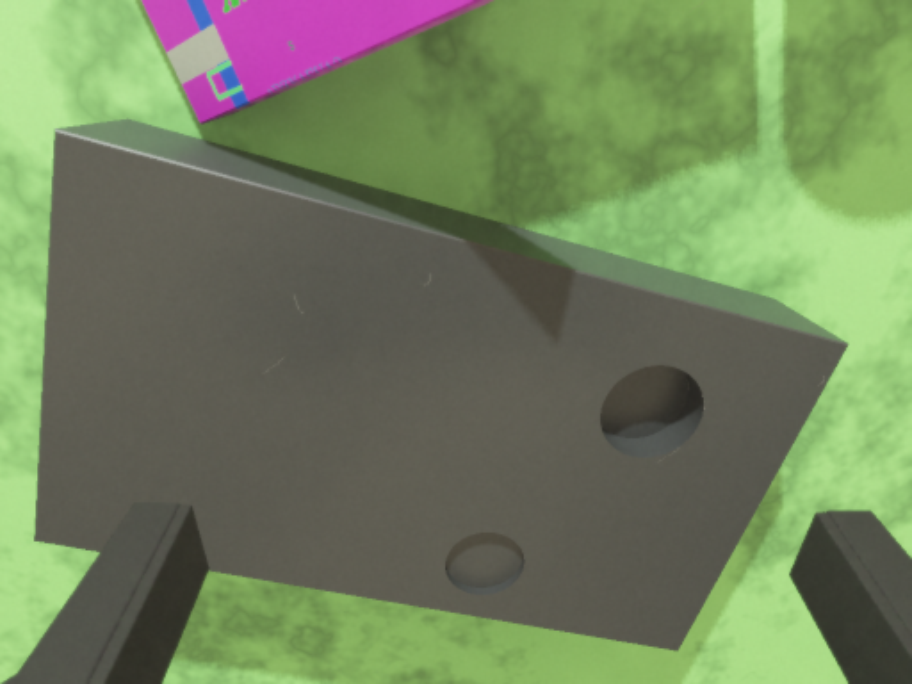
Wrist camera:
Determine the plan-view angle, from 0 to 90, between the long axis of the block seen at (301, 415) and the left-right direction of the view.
about 16°
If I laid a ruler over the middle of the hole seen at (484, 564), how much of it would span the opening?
about 24 millimetres
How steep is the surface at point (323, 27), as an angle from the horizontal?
about 38°
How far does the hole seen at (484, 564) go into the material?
about 3 millimetres
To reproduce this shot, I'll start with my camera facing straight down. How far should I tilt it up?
about 23°
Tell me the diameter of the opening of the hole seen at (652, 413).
about 29 millimetres
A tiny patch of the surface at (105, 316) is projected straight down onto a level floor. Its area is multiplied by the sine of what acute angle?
about 90°
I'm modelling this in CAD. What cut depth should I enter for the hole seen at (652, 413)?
about 11 millimetres
